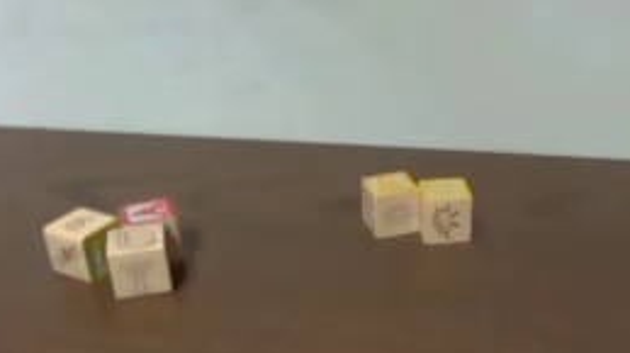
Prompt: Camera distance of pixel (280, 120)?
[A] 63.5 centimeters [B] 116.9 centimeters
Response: [A]

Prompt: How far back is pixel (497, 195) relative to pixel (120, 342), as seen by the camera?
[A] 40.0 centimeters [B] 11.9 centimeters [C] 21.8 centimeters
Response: [B]

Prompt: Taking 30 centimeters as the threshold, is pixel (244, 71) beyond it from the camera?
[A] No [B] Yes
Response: [B]

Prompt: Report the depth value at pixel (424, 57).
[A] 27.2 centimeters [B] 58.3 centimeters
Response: [B]

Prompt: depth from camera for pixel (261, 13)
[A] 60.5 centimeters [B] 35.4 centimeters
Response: [A]

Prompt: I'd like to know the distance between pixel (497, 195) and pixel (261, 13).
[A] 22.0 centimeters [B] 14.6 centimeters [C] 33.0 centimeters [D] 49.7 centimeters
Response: [A]

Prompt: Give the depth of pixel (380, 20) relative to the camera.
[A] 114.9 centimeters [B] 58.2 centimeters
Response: [B]

